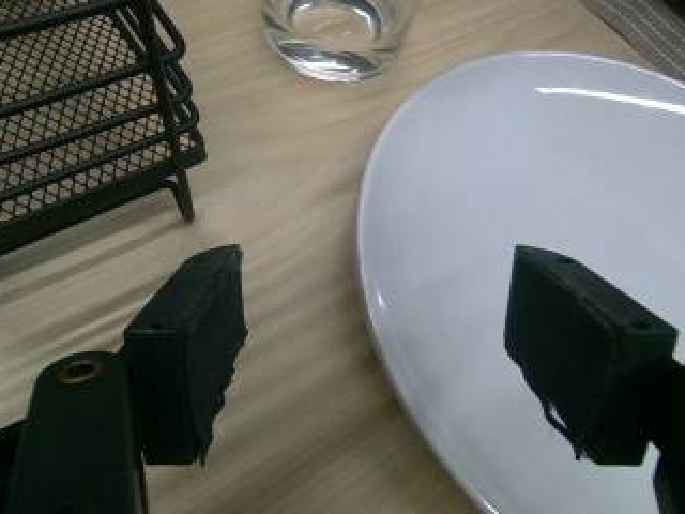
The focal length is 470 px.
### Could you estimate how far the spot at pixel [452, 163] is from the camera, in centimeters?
Roughly 17.2 centimeters.

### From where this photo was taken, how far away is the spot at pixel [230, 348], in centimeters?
Roughly 9.0 centimeters.

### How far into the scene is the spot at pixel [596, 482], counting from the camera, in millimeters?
Roughly 126 millimeters.

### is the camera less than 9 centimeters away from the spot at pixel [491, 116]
No.

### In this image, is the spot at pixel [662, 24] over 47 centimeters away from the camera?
No.

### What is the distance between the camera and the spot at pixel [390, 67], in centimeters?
Roughly 20.8 centimeters.

